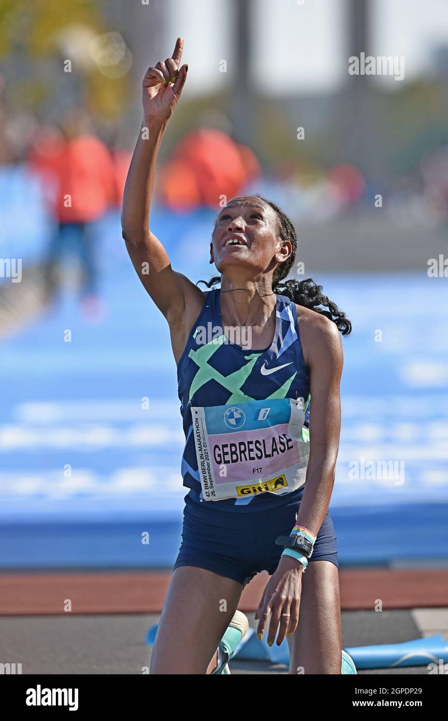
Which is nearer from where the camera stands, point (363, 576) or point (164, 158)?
point (363, 576)

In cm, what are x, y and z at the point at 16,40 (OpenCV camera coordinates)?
(-318, -490, 1638)

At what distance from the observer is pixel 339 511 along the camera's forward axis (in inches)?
245

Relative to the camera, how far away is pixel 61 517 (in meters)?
6.14

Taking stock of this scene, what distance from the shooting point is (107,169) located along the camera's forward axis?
15.3m

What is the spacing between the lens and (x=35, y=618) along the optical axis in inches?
182

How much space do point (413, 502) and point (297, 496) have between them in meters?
3.30

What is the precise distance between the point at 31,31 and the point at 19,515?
14762mm

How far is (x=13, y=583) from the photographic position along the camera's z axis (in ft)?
16.5

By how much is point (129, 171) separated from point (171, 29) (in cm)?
6941

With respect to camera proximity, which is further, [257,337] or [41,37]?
[41,37]

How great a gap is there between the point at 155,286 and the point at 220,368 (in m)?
0.35

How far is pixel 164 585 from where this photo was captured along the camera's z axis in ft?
16.3

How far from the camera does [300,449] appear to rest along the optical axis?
10.6 feet

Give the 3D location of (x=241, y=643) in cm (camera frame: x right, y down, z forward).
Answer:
(7, 111, 418)

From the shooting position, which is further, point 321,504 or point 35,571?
point 35,571

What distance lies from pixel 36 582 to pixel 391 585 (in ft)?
5.46

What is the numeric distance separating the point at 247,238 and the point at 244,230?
28mm

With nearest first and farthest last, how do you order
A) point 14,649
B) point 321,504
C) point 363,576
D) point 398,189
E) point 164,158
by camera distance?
point 321,504 → point 14,649 → point 363,576 → point 164,158 → point 398,189

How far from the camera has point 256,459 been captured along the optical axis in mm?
3174

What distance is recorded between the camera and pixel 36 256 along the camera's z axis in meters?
14.5

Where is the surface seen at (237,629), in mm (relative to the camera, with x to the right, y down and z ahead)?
(43, 862, 3414)

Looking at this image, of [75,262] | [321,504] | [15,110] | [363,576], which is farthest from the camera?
[15,110]
